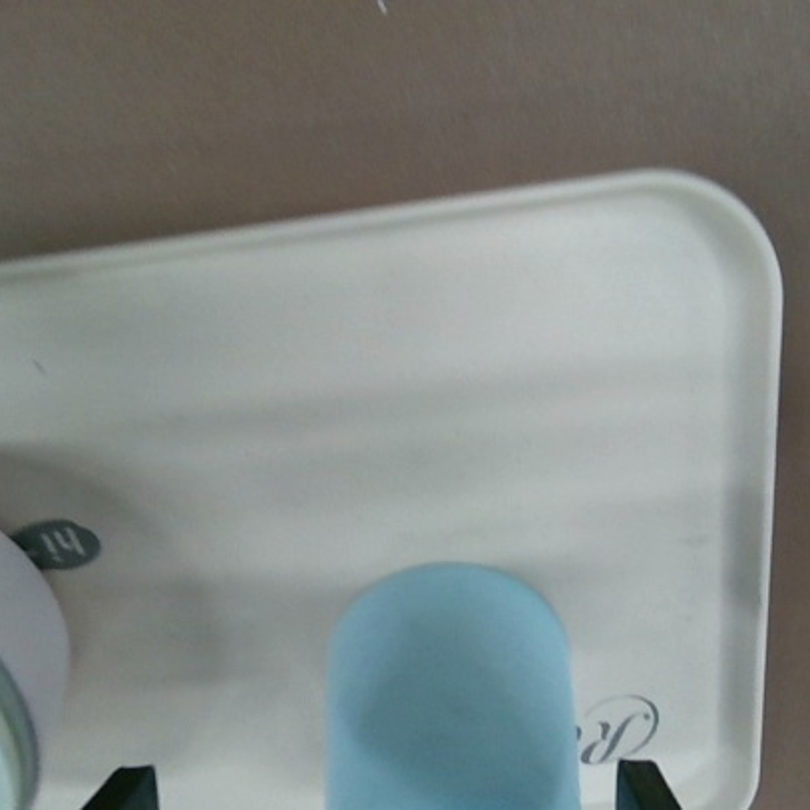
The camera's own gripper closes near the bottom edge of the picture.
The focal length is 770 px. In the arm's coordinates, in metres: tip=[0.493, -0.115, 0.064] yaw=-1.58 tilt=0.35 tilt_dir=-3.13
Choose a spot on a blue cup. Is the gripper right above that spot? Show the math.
Blue cup: pixel (454, 755)
Spot straight below the gripper: (391, 778)
Offset right in the image ≈ 0.013 m
Offset up in the image ≈ 0.004 m
Image right, in the arm's axes = (cos(yaw), sin(yaw)) = (cos(-1.58), sin(-1.58)) = (-0.009, -1.000)
Image up, in the arm's axes = (-sin(yaw), cos(yaw)) = (1.000, -0.009)
Move = offset right × image right + offset up × image up = 0.013 × (-0.009, -1.000) + 0.004 × (1.000, -0.009) = (0.004, -0.013) m
Goal = tip + move = (0.493, -0.115) + (0.004, -0.013) = (0.497, -0.128) m
Distance to move = √(0.004² + (-0.013)²) = 0.014 m
Lined up (within 0.02 m)? 0.014 < 0.02, so yes
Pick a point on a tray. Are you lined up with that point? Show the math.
Tray: pixel (395, 381)
Spot straight below the gripper: (391, 778)
Offset right in the image ≈ 0.000 m
Offset up in the image ≈ 0.066 m
Image right, in the arm's axes = (cos(yaw), sin(yaw)) = (cos(-1.58), sin(-1.58)) = (-0.009, -1.000)
Image up, in the arm's axes = (-sin(yaw), cos(yaw)) = (1.000, -0.009)
Move = offset right × image right + offset up × image up = 0.000 × (-0.009, -1.000) + 0.066 × (1.000, -0.009) = (0.066, -0.001) m
Goal = tip + move = (0.493, -0.115) + (0.066, -0.001) = (0.559, -0.116) m
Distance to move = √(0.066² + (-0.001)²) = 0.066 m
Lined up (within 0.02 m)? 0.066 ≥ 0.02, so no
